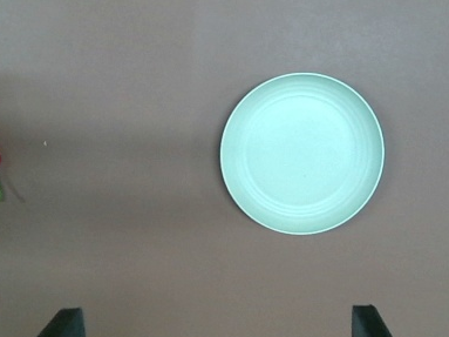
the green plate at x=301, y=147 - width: 22.2 cm
